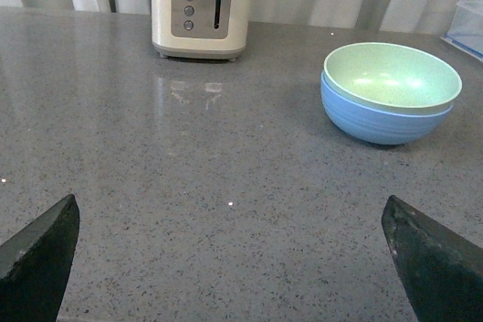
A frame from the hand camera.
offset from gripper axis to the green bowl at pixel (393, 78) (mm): right 237, down 96
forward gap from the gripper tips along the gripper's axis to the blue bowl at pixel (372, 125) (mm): 243
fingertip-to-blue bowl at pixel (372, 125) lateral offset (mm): right 173
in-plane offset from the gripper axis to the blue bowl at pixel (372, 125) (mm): right 173, down 109
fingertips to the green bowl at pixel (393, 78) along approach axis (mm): 339
